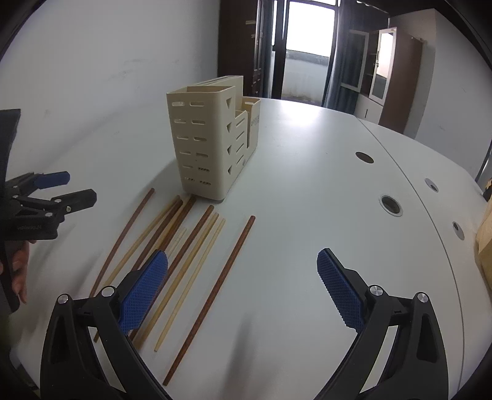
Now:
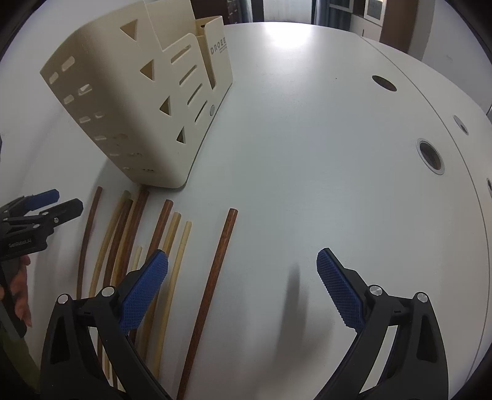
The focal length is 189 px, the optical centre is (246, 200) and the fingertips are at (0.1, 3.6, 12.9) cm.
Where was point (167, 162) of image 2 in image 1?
[220, 180]
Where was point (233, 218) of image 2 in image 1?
[251, 222]
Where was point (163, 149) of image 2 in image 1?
[222, 172]
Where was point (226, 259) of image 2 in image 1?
[241, 250]
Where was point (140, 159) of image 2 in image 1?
[206, 173]
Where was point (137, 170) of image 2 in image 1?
[196, 182]
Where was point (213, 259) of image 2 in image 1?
[232, 250]
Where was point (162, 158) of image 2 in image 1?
[219, 177]
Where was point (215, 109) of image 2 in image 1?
[245, 162]
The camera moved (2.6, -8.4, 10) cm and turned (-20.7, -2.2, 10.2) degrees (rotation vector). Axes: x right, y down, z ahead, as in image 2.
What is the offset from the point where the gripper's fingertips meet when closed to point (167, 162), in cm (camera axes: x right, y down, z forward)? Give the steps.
In image 1: (220, 180)
Lens distortion: small
Corrected for the turn = (220, 180) rotated by (20.7, 2.2, -10.2) degrees = (215, 111)
Disparity in y = 111 − 162 = -51 px
Pixels from centre = 111 − 200 = -89 px
Depth = (focal length × move down − pixels from centre × move ahead) ÷ disparity = (189 × (-8.4) − (-89) × 10) ÷ (-51) = (-1587.6 − (-890)) ÷ (-51) = -697.6 ÷ (-51) = 13.7 cm
Right of the camera ≈ -6.3 cm
Down from the camera ≈ -3.0 cm
From the fingertips = (right, down, depth) − fingertips = (-6.3, -3.0, 13.7) − (0.1, 3.6, 12.9) = (-6.4, -6.6, 0.8) cm
Would closing now pinch that exact spot? no
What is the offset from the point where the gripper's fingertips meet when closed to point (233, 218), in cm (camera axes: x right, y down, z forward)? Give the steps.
In image 1: (251, 222)
Lens distortion: small
Corrected for the turn = (251, 222) rotated by (20.7, 2.2, -10.2) degrees = (256, 151)
Disparity in y = 151 − 218 = -67 px
Pixels from centre = 151 − 200 = -49 px
Depth = (focal length × move down − pixels from centre × move ahead) ÷ disparity = (189 × (-8.4) − (-49) × 10) ÷ (-67) = (-1587.6 − (-490)) ÷ (-67) = -1097.6 ÷ (-67) = 16.4 cm
Right of the camera = (x − centre x) × depth ÷ focal length = (233 − 246) × 16.4 ÷ 189 = -1.1 cm
Down from the camera = (y − centre y) × depth ÷ focal length = (218 − 200) × 16.4 ÷ 189 = 1.6 cm
From the fingertips = (right, down, depth) − fingertips = (-1.1, 1.6, 16.4) − (0.1, 3.6, 12.9) = (-1.2, -2.0, 3.5) cm
Would closing now pinch that exact spot? no
